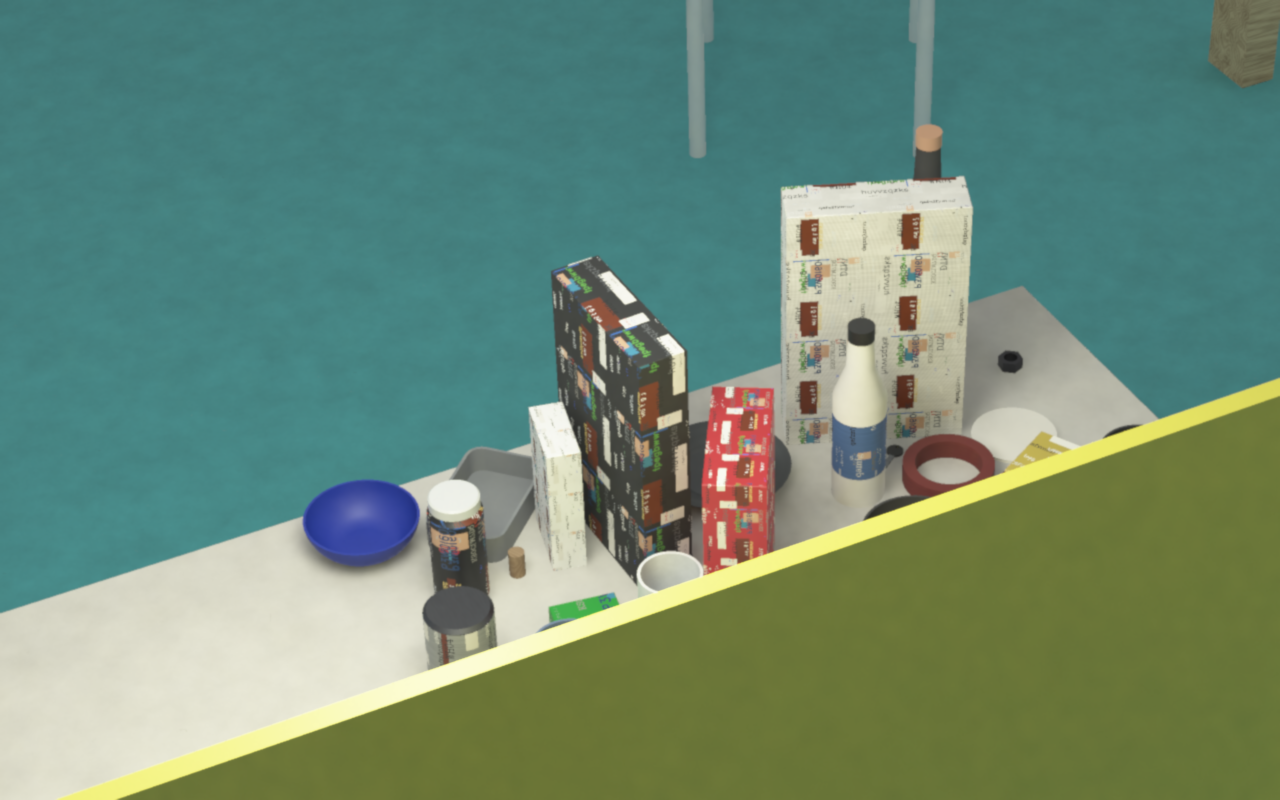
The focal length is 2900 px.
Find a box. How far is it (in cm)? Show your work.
Location: (738, 477)
Endpoints: (702, 481), (773, 481)
Span in pixels = 773 − 702 = 71 px
Real span ≈ 7.2 cm
Depth = focal length × real span ÷ span in pixels = 2900 × 7.2 ÷ 71 = 294.1 cm
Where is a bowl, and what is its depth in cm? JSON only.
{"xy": [361, 521], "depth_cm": 324.1}
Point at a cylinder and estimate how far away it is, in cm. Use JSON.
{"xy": [516, 562], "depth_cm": 315.1}
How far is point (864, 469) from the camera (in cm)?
320.9
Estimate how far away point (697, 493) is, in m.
3.26
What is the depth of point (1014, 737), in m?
2.56
